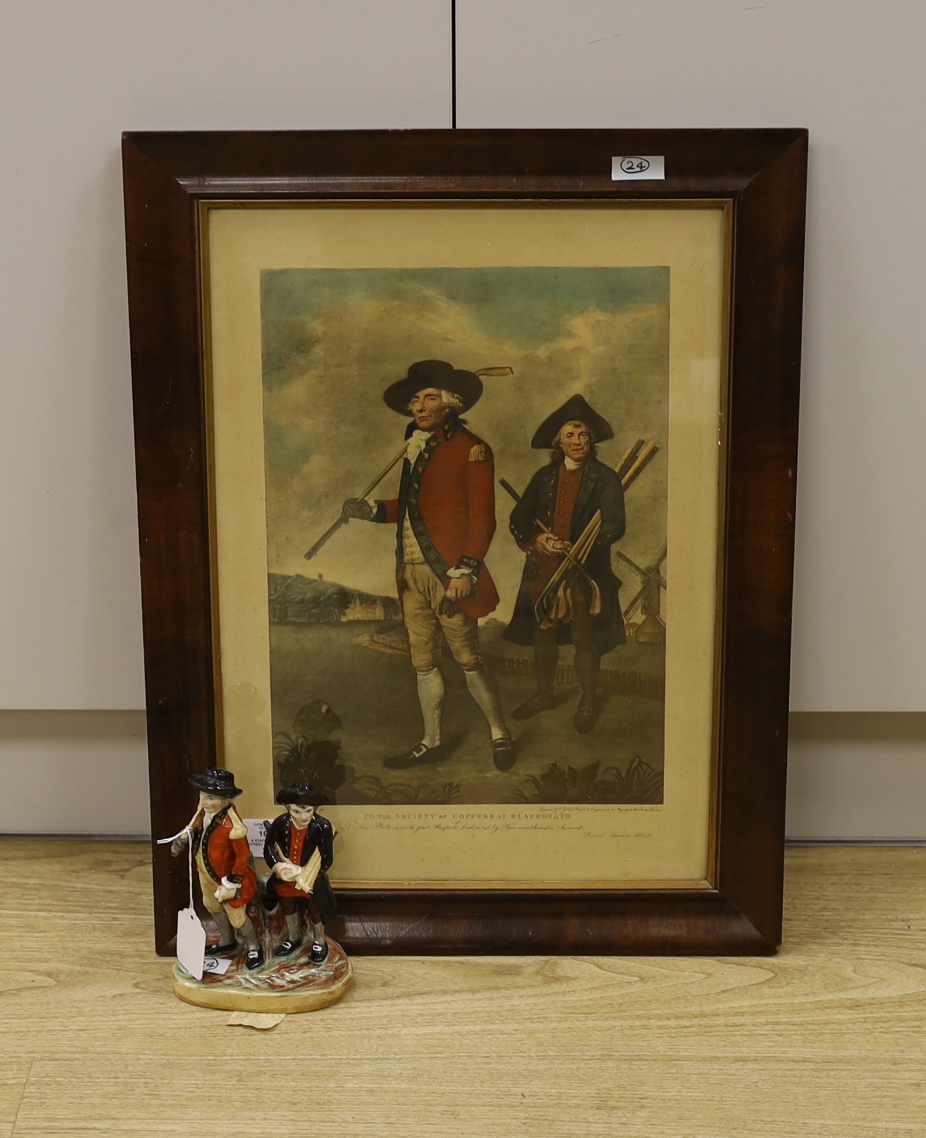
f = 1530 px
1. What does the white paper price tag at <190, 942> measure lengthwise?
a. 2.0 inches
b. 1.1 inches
a. 2.0 inches
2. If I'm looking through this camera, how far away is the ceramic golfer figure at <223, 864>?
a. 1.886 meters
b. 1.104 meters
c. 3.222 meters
b. 1.104 meters
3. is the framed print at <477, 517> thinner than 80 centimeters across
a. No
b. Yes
b. Yes
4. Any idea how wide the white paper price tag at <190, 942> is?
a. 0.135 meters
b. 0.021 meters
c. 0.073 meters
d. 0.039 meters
b. 0.021 meters
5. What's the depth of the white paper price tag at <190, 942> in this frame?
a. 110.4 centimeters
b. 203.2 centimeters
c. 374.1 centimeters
a. 110.4 centimeters
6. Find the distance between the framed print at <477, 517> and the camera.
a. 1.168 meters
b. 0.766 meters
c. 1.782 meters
a. 1.168 meters
